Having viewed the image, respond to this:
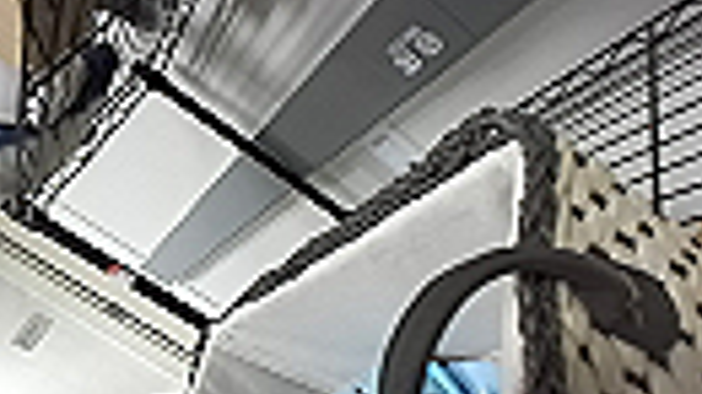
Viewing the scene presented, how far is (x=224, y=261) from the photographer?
4.377 feet

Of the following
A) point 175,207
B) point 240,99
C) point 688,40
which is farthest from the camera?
point 175,207

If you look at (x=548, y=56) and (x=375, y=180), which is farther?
(x=375, y=180)

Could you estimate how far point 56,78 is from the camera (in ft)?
1.427

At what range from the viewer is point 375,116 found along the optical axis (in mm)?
728

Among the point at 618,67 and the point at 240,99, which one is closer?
the point at 618,67

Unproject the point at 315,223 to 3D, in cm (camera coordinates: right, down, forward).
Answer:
(-8.0, 6.1, 104.5)

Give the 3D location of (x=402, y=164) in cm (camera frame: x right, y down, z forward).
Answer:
(8.8, -5.6, 84.5)

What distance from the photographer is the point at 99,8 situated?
0.492 meters

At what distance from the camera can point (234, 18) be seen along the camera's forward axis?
0.732m

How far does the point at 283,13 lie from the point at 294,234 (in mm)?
543

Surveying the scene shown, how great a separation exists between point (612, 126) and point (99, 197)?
4.134 ft

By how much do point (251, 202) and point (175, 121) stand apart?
0.238m

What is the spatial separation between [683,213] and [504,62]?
34.9 cm

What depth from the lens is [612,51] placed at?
581 millimetres

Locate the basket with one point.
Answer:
(380, 294)

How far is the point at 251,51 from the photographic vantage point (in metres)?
0.770

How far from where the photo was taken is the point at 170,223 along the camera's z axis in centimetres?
129.1
